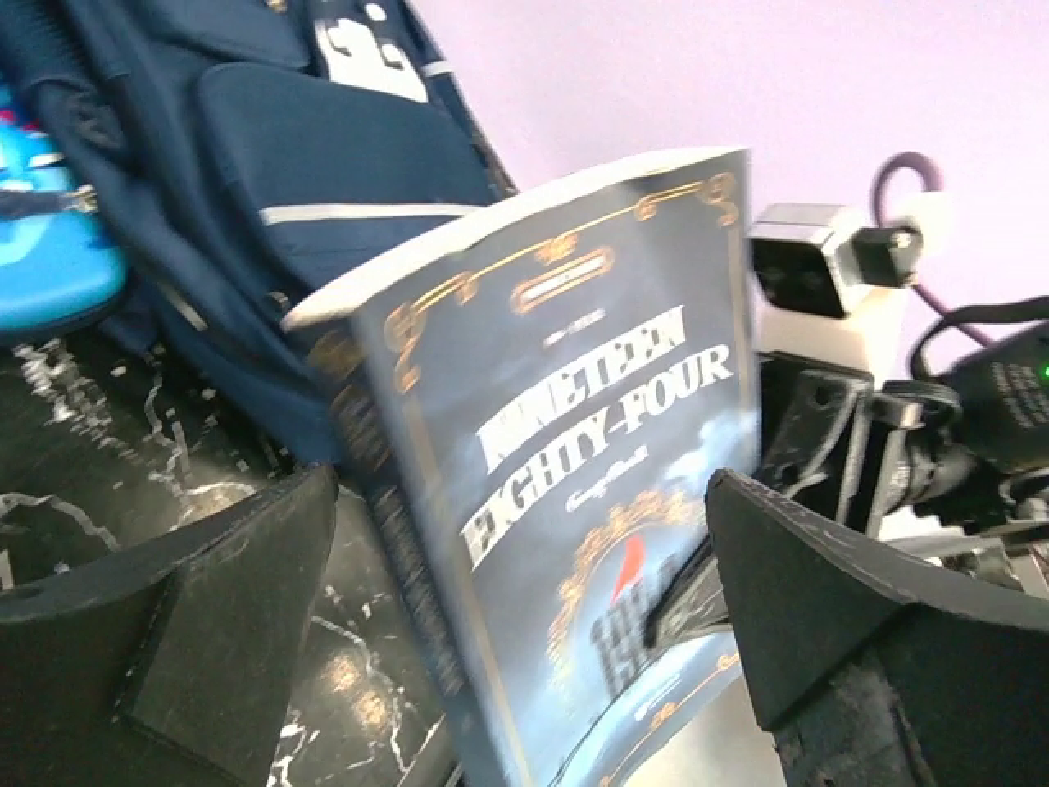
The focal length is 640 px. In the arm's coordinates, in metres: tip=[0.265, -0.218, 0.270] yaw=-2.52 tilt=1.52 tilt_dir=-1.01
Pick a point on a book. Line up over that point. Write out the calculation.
Book: pixel (536, 369)
Going straight down, the gripper lands at: (481, 498)
Gap right in the image ≈ -0.001 m
Gap up in the image ≈ 0.029 m
Image right, in the arm's axes = (cos(yaw), sin(yaw)) = (cos(-2.52), sin(-2.52)) = (-0.813, -0.582)
Image up, in the arm's axes = (-sin(yaw), cos(yaw)) = (0.582, -0.813)
Move = gap right × image right + gap up × image up = -0.001 × (-0.813, -0.582) + 0.029 × (0.582, -0.813) = (0.018, -0.023) m
Goal = tip + move = (0.265, -0.218) + (0.018, -0.023) = (0.283, -0.241) m
Distance to move = √(0.018² + (-0.023)²) = 0.029 m
Lined up before the move (within 0.02 m)? 0.029 ≥ 0.02, so no
